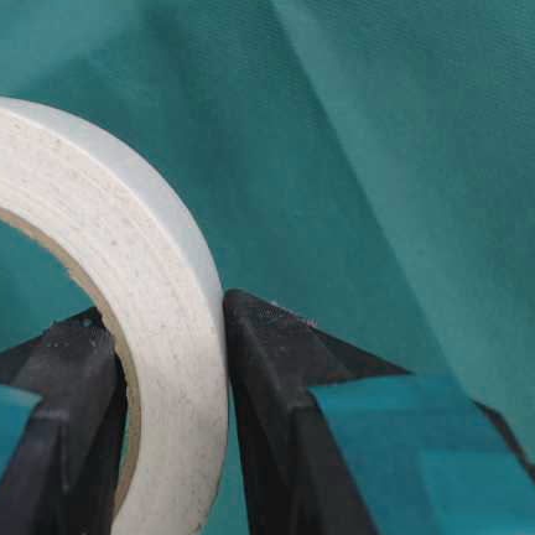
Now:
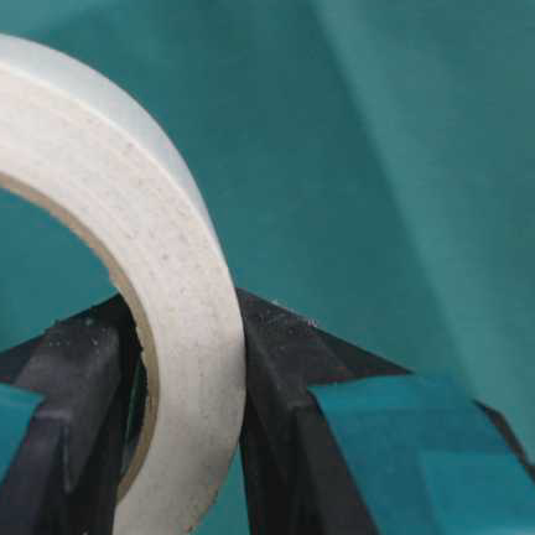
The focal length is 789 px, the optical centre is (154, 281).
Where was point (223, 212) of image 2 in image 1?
hidden
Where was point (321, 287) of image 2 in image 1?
hidden
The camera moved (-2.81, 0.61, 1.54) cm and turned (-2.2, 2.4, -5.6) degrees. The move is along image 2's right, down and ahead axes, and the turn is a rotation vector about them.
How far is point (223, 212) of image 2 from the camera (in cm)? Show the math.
Match in image 1: hidden, so can't triangulate
Estimated depth ≈ 28.5 cm
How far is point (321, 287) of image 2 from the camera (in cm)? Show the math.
Match in image 1: hidden, so can't triangulate
Estimated depth ≈ 28.1 cm
